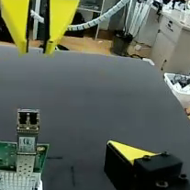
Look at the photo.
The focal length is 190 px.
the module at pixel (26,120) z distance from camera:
0.13 m.
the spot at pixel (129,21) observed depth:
2.54 m.
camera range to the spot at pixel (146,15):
2.23 m.
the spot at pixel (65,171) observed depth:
0.29 m.
